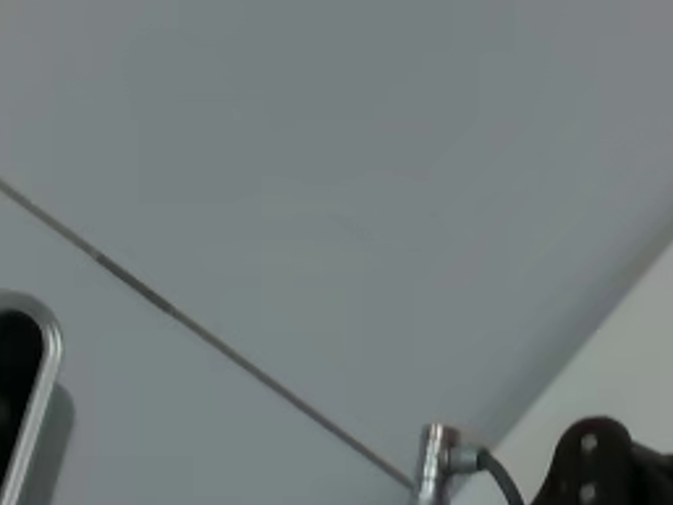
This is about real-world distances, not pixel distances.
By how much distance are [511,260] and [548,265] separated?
0.76 inches

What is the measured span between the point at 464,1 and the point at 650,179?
0.131 metres

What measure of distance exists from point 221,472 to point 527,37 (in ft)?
0.828

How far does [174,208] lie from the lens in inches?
28.40

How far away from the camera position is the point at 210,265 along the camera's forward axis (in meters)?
0.733

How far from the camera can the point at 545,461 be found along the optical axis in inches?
29.34

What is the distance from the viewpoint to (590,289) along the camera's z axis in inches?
30.82

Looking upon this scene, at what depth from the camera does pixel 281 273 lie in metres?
0.742

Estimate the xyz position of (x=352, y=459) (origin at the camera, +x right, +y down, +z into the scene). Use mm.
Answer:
(8, 102, 777)

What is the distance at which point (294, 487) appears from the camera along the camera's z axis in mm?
772

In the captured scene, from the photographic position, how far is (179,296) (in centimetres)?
73.3

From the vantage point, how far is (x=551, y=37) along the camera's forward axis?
29.35 inches

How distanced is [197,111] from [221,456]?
169 mm

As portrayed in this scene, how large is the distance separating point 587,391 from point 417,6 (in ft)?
0.649

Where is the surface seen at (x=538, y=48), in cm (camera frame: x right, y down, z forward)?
(9.4, -9.6, 74.6)

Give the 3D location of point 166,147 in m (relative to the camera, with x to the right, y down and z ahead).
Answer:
(-0.077, -0.047, 0.713)

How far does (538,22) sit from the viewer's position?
74.2 centimetres

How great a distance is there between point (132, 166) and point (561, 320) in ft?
0.745
